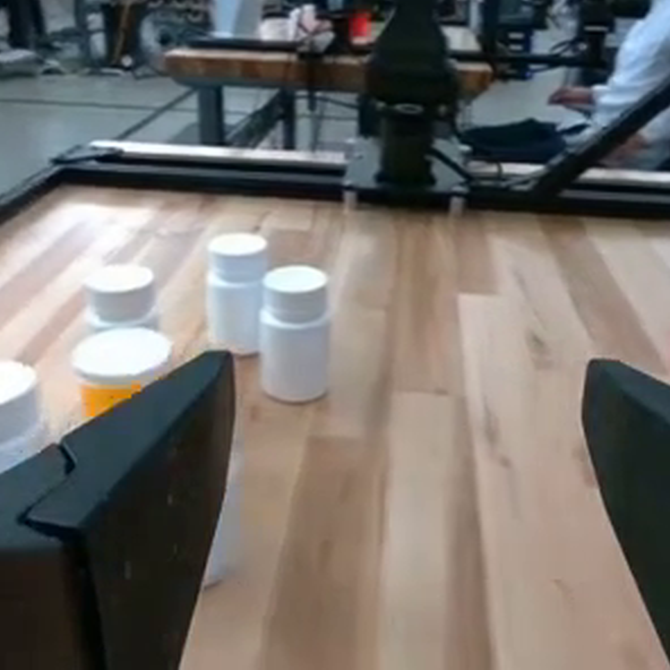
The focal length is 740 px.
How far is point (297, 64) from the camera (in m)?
1.704
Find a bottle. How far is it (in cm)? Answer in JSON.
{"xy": [295, 286], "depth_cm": 40.8}
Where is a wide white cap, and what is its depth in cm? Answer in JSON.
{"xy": [236, 250], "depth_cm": 45.4}
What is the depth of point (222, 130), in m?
1.815
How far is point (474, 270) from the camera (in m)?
0.611
